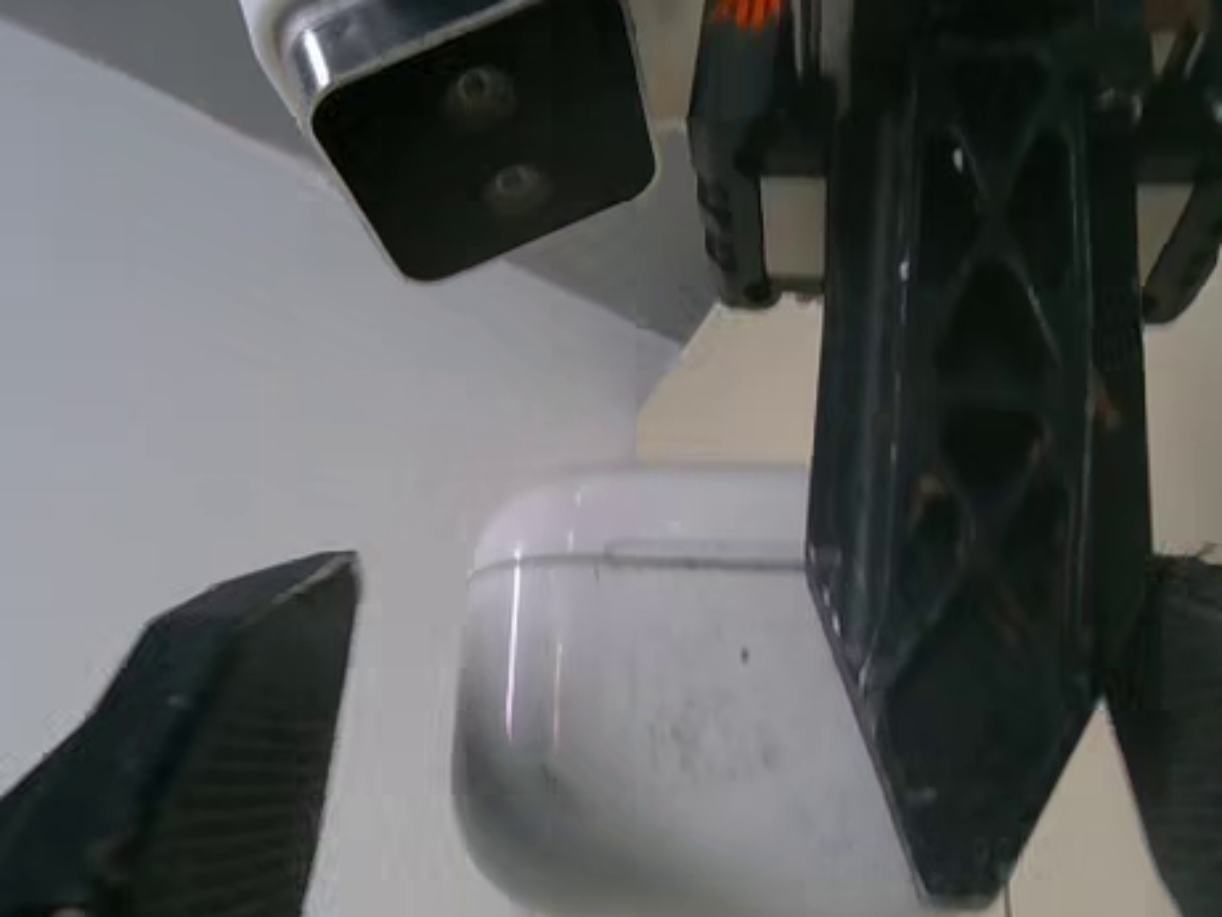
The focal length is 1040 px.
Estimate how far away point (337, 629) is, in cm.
9.6
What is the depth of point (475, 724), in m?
0.096
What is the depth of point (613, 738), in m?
0.088
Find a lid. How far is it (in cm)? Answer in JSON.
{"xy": [637, 518], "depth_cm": 8.9}
